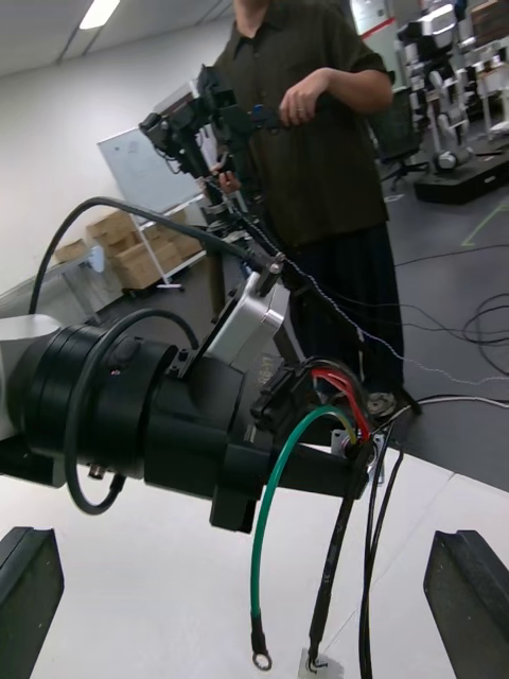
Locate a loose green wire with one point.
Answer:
(265, 506)

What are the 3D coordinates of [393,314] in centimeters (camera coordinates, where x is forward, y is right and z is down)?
(138.4, 48.3, -8.7)

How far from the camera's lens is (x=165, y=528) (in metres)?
0.636

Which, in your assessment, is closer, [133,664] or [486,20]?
[133,664]

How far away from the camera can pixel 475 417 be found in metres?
1.558

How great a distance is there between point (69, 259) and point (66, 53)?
83.48 inches

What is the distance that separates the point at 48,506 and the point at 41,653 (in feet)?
1.033

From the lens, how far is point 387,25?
5226mm

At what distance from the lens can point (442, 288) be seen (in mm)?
2479

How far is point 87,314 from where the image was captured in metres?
4.909

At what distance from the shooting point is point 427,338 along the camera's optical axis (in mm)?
2108

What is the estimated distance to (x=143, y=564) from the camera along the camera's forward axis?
0.591 m

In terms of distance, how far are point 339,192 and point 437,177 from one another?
10.782 feet

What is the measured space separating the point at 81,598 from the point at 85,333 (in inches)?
20.43

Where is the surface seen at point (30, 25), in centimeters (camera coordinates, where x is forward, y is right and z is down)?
(356.5, -188.6, -272.1)

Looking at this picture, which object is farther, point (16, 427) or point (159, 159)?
point (159, 159)

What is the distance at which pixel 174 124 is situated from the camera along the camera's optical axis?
0.909 m

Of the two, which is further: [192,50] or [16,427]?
[192,50]
